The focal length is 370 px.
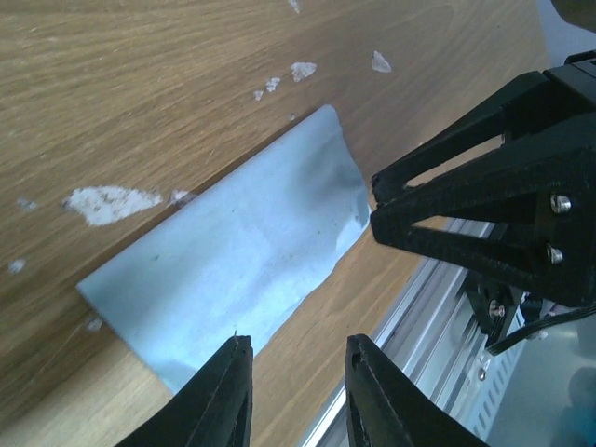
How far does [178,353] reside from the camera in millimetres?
134

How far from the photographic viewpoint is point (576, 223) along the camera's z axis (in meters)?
0.114

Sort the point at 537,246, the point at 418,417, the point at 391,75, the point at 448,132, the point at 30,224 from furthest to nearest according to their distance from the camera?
the point at 391,75 > the point at 448,132 > the point at 537,246 > the point at 30,224 > the point at 418,417

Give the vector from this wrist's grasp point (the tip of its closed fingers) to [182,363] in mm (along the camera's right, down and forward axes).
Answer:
(-43, 16, 40)

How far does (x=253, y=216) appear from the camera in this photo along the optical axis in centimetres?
15.7

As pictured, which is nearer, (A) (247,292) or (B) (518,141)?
(B) (518,141)

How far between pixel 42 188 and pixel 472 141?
15.8cm

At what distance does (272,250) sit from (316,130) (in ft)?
0.215

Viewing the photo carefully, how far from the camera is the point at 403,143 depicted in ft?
0.767

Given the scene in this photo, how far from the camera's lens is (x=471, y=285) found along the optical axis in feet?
0.916

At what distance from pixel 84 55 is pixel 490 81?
1.086 ft

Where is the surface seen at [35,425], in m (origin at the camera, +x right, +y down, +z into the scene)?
(-0.077, 0.058, 0.106)

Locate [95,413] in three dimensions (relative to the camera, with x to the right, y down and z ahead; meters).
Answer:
(-0.065, 0.060, 0.116)

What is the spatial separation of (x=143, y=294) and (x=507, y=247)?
0.137 metres

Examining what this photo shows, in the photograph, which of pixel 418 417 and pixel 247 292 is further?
pixel 247 292

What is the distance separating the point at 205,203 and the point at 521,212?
5.38 inches

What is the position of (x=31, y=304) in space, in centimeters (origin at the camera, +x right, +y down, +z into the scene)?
(-7.8, 2.3, 10.6)

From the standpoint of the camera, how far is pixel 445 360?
0.259 meters

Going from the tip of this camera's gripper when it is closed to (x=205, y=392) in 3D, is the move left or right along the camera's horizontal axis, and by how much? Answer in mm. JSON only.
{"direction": "left", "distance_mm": 17}

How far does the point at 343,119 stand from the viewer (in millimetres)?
197

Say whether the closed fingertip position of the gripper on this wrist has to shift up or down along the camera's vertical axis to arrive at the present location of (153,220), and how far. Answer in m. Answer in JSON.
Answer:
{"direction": "up", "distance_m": 0.037}

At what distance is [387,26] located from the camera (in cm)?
22.7

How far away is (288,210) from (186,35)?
8.2 centimetres

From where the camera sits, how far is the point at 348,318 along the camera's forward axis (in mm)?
195

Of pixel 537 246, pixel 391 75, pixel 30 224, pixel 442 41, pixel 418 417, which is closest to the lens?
pixel 418 417

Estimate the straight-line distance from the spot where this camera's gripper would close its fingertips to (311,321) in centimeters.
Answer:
8.3

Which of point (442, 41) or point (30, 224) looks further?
point (442, 41)
